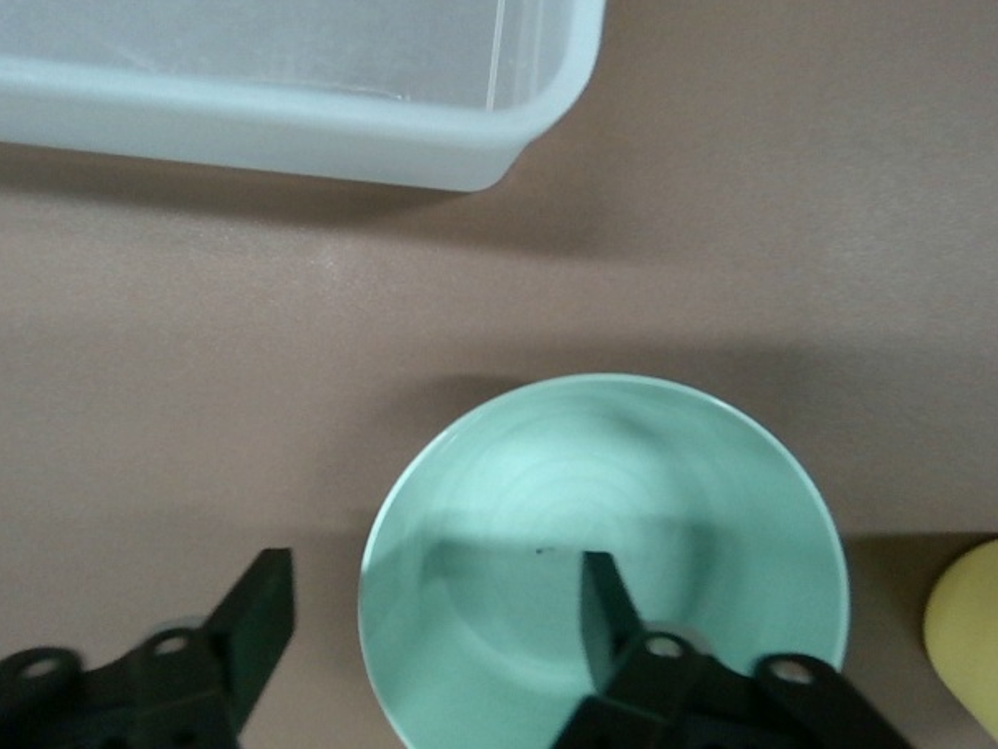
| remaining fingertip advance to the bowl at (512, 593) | 3.6 cm |
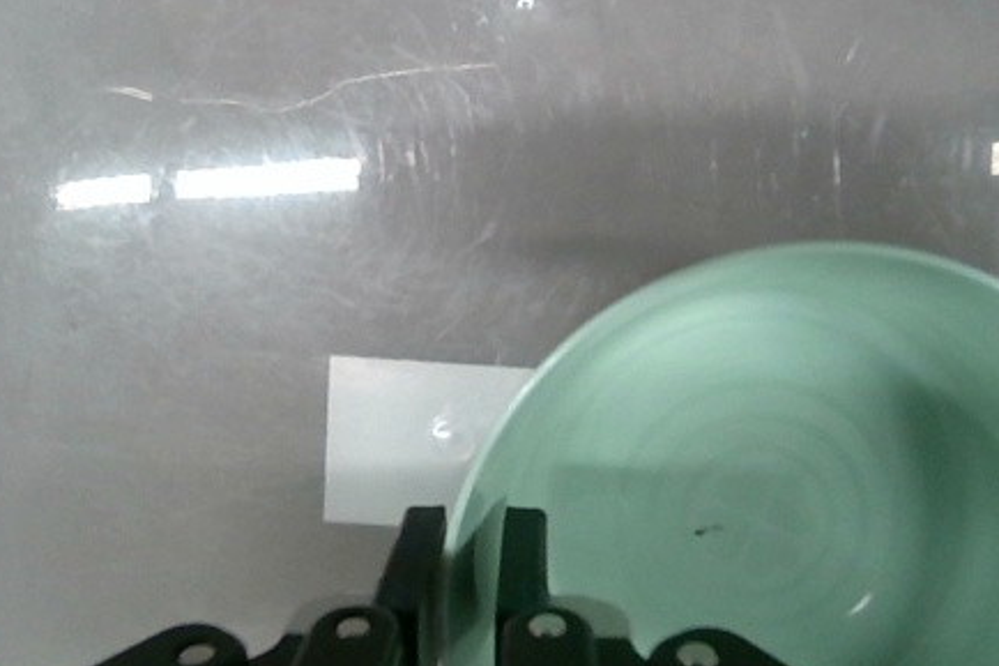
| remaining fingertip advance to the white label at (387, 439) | 2.7 cm |
